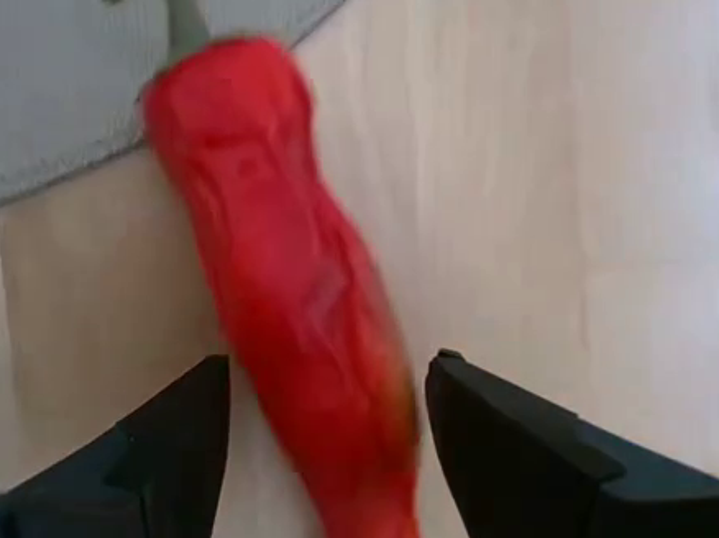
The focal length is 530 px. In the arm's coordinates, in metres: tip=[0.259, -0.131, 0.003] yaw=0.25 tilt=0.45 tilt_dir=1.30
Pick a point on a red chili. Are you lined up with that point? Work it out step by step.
Red chili: pixel (293, 312)
Where the gripper would land: (334, 384)
Gap right in the picture ≈ -0.012 m
Gap up in the picture ≈ 0.015 m
Picture right, in the arm's axes = (cos(yaw), sin(yaw)) = (cos(0.25), sin(0.25)) = (0.969, 0.247)
Picture up, in the arm's axes = (-sin(yaw), cos(yaw)) = (-0.247, 0.969)
Move = gap right × picture right + gap up × picture up = -0.012 × (0.969, 0.247) + 0.015 × (-0.247, 0.969) = (-0.015, 0.012) m
New position = tip + move = (0.259, -0.131) + (-0.015, 0.012) = (0.244, -0.119) m
Length of the move = √((-0.015)² + 0.012²) = 0.019 m
Lined up (within 0.02 m)? 0.019 < 0.02, so yes
